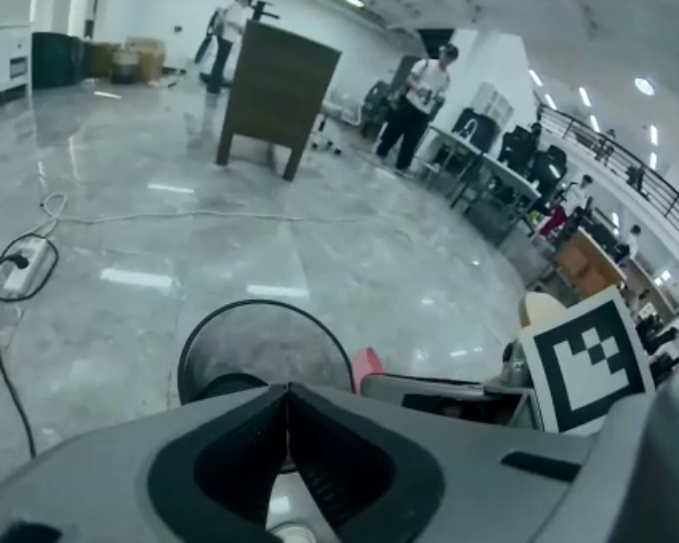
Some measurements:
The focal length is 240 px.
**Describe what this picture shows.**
A wide-angle view past a gripper shows a large indoor room with a shiny tiled floor, a wooden board-like piece of furniture, desks and chairs, and several people in the background.

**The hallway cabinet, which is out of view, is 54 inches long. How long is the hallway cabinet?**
The hallway cabinet is 54 inches long.

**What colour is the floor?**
The floor is grey.

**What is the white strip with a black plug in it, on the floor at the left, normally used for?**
Supplying power to electrical devices

**Pick the nearer of the spot at pixel <486, 119> and the point located at <241, 338>.**
The point located at <241, 338>, I think.

**Find the depth of the spot at pixel <429, 261>. No need to be exact.**
It's about 1.4 meters away.

